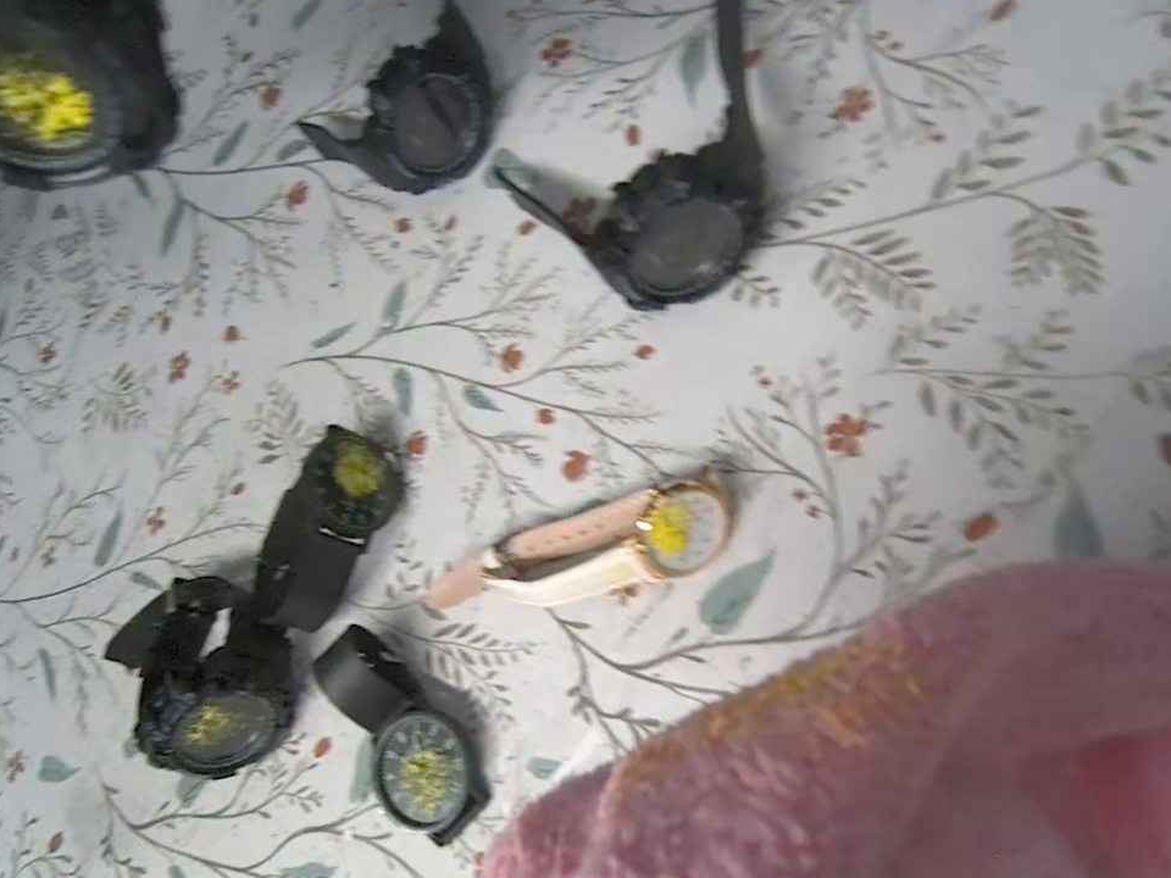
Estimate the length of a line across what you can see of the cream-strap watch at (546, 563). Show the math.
Real size: about 11.7 cm
Endpoints: (423, 597), (732, 514)
Apparent size = sqrt((732 - 423)^2 + (597 - 514)^2) = 320 px
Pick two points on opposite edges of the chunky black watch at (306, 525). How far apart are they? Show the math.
Real size: about 3.8 cm
Endpoints: (278, 509), (358, 556)
Apparent size = sqrt((358 - 278)^2 + (556 - 509)^2) = 93 px
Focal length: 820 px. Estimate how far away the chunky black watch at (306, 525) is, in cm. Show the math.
Distance from the camera = focal length * real size / apparent size = 820 * 3.8 / 93 = 33.5 cm
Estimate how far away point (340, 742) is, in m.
0.328
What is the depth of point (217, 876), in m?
0.342
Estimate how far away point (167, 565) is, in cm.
40.3
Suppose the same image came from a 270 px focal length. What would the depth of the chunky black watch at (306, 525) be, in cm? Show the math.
Distance from the camera = focal length * real size / apparent size = 270 * 3.8 / 93 = 11.0 cm
